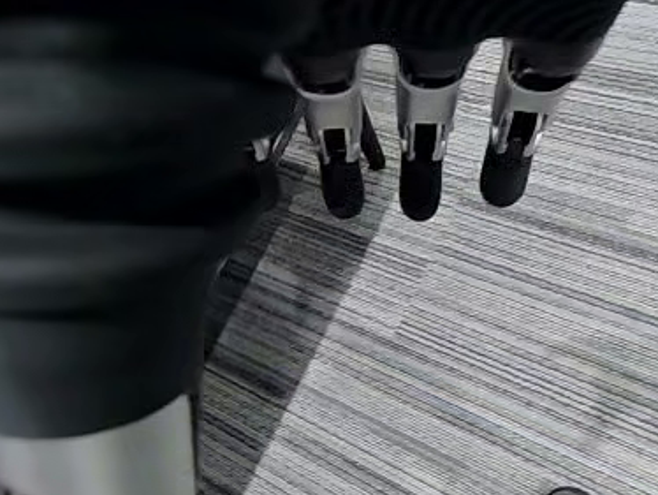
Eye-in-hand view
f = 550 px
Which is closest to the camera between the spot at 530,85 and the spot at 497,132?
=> spot at 530,85
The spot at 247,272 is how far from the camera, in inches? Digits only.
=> 29.9
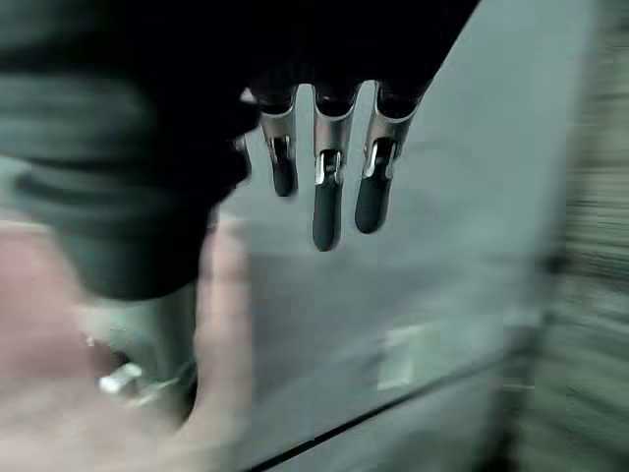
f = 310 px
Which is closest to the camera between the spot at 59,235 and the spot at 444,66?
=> spot at 59,235
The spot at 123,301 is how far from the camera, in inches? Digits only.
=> 3.1
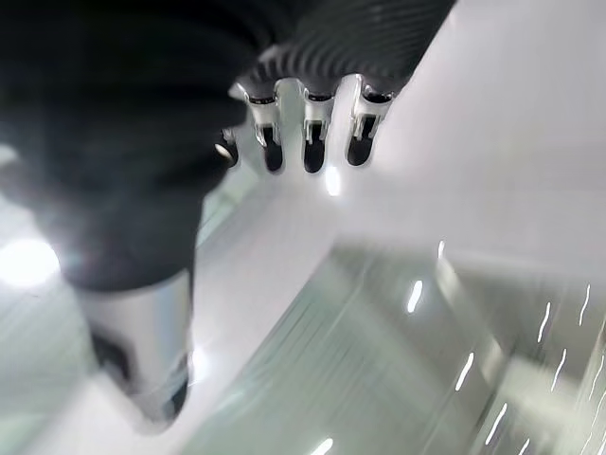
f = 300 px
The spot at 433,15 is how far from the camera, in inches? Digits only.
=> 3.2
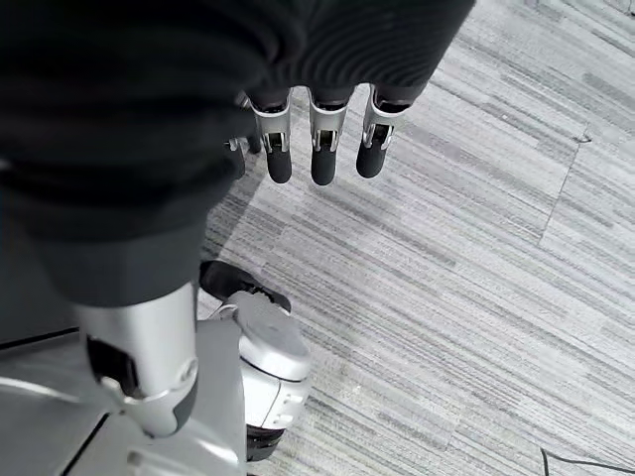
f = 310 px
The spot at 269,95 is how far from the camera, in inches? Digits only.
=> 5.0
